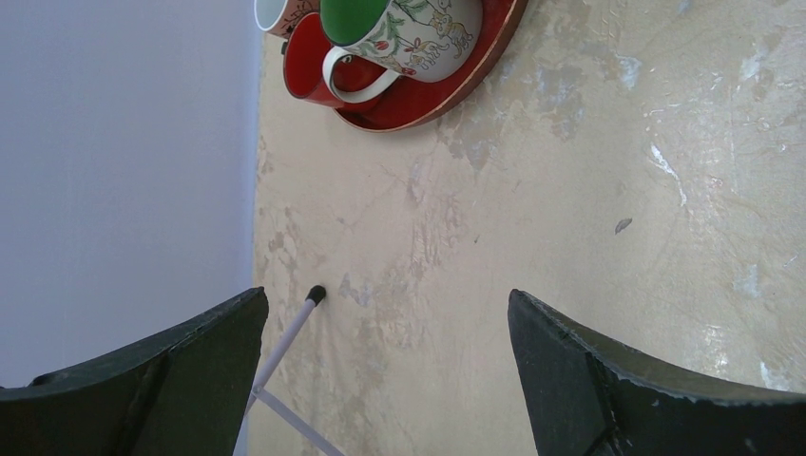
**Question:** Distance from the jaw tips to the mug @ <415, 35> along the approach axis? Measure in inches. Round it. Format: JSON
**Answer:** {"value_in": 10}

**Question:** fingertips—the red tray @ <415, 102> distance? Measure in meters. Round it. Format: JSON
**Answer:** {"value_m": 0.32}

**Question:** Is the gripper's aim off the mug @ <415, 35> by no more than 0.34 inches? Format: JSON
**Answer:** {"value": false}

